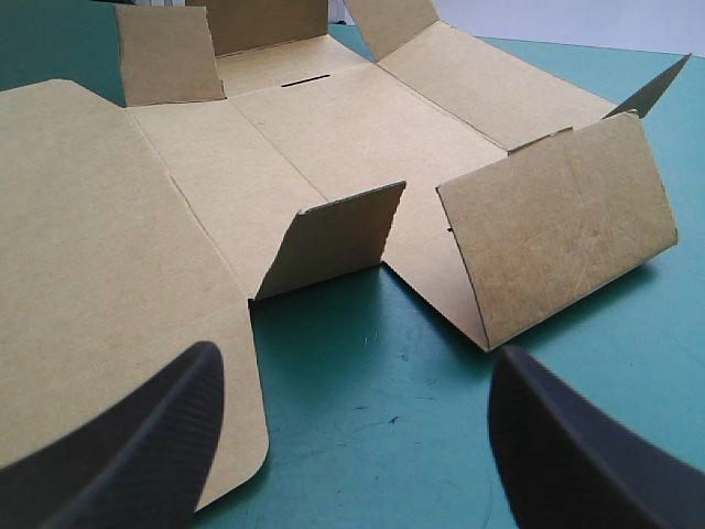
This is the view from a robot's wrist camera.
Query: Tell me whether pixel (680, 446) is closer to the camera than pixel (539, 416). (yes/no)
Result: No.
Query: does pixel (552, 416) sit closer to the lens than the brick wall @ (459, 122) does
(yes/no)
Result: No brick wall visible.
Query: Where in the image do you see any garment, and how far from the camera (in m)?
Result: No garment in this image.
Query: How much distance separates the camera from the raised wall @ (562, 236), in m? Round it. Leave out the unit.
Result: 0.33
